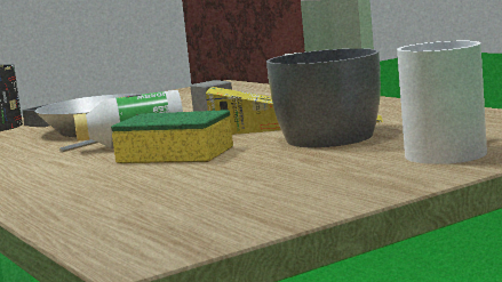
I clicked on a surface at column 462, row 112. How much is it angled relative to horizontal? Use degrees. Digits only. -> 90
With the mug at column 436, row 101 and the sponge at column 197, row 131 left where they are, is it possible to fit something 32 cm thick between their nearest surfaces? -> no
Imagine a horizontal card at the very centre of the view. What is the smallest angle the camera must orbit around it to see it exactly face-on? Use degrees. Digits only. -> 79
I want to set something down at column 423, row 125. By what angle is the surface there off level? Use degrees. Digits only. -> 90
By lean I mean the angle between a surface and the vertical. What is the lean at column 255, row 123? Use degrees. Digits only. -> 0
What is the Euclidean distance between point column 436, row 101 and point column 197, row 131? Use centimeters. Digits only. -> 24
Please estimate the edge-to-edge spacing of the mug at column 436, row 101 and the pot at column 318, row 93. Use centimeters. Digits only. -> 6
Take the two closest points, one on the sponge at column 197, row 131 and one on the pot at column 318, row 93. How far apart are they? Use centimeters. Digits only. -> 5
